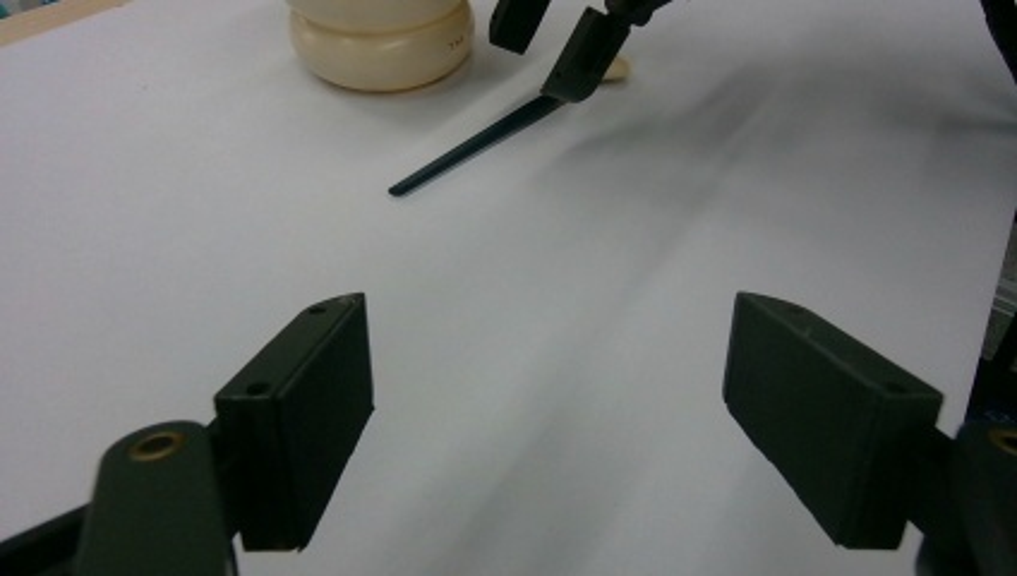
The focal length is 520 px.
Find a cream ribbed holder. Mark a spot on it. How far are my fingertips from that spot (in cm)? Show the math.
Where the fingertips would meet: at (555, 318), depth: about 11.2 cm
Cream ribbed holder: at (380, 44), depth: about 25.5 cm
Forward = object depth - fingertip depth = 25.5 - 11.2 = 14.3 cm
Right of the fingertips: about -7.3 cm
Down from the fingertips: about -12.6 cm
Total distance = sqrt(forward^2 + right^2 + down^2) = sqrt(14.3^2 + (-7.3)^2 + (-12.6)^2) = 20.4 cm
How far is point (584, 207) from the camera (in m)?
0.234
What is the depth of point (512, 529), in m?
0.148
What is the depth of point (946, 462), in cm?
6.3
